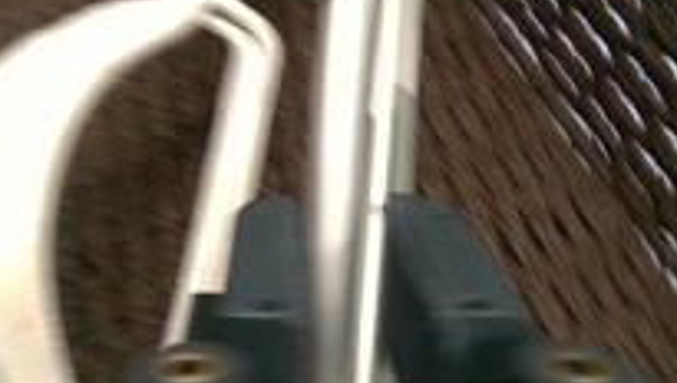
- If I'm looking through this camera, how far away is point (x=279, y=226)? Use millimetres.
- About 99 mm from the camera.
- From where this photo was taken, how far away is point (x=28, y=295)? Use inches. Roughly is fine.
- Approximately 6 in.
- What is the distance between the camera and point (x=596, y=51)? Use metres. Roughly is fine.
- 0.26 m from the camera.
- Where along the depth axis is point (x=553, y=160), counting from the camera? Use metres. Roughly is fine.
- 0.27 m.
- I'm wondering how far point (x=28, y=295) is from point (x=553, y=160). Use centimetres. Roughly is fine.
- Approximately 19 cm.
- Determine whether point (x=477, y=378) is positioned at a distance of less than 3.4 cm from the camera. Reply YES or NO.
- NO.
